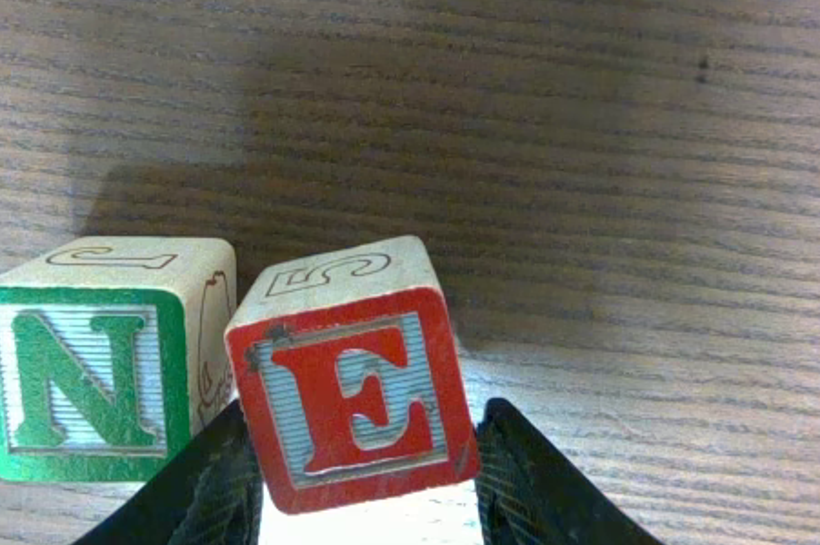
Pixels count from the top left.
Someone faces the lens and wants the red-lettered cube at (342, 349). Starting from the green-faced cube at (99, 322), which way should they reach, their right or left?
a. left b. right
a. left
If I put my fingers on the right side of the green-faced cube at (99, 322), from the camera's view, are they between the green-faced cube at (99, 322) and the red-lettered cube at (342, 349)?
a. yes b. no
a. yes
